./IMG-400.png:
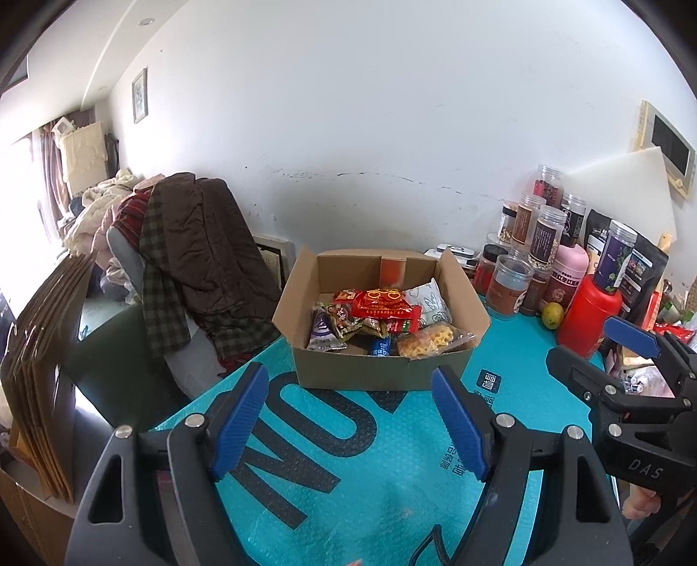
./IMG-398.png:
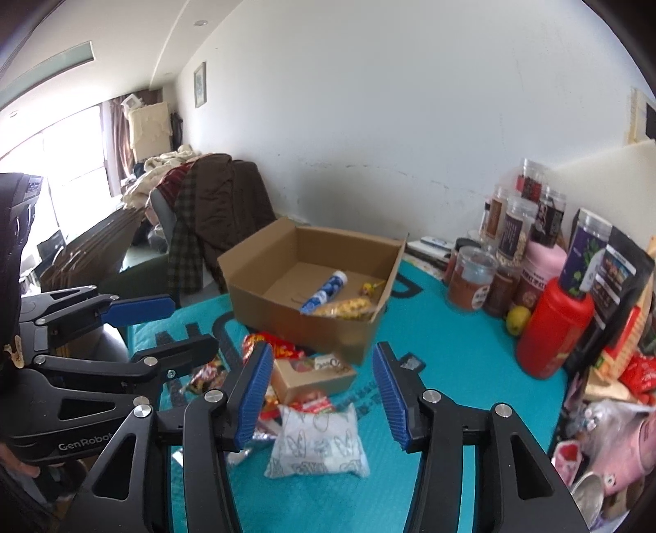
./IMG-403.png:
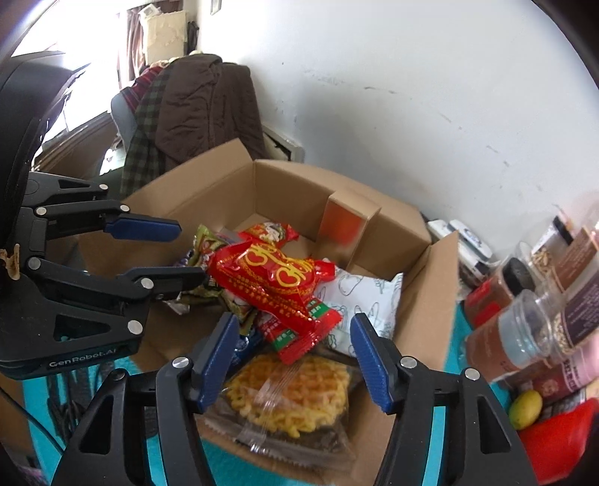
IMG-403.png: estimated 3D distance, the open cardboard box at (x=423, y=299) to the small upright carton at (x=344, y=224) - 10.0 cm.
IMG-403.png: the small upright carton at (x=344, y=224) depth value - 21.4 cm.
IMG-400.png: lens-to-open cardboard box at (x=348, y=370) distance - 32.4 cm.
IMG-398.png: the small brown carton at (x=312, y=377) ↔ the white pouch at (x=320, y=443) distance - 7.7 cm.
